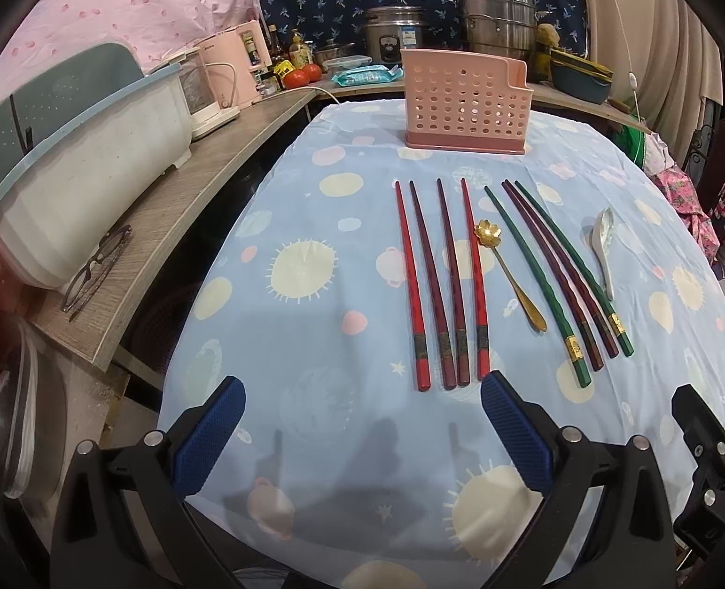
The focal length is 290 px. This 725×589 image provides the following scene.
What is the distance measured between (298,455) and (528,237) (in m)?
0.269

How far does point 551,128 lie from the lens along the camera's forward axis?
0.426 metres

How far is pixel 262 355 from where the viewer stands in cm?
20.6

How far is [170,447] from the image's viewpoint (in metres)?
0.061

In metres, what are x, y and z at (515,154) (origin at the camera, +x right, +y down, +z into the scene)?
(0.223, -0.202, 0.343)

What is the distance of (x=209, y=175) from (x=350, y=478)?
1.243 ft

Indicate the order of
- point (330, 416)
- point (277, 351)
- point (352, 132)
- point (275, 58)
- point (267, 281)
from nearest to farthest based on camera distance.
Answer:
point (330, 416)
point (277, 351)
point (267, 281)
point (352, 132)
point (275, 58)

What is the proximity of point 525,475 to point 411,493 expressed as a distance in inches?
3.71

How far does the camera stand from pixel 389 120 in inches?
17.79

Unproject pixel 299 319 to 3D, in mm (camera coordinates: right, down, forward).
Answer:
(-49, 19, 221)

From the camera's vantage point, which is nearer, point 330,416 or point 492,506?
point 492,506

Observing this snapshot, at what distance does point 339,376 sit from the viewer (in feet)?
0.619

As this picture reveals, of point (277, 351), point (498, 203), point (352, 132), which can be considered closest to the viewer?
point (277, 351)

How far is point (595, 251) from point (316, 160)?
0.375 meters

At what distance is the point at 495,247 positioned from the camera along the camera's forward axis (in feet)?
0.793

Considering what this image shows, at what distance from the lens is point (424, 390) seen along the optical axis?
0.175 metres

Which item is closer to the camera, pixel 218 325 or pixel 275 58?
pixel 218 325

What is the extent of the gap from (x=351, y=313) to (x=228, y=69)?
0.704 meters

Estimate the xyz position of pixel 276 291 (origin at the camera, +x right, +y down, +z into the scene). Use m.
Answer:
(-0.074, -0.003, 0.242)

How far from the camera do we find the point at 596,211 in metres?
0.257

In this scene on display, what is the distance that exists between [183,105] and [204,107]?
0.206 m

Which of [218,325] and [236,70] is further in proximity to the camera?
[236,70]

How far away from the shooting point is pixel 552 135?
0.401 m
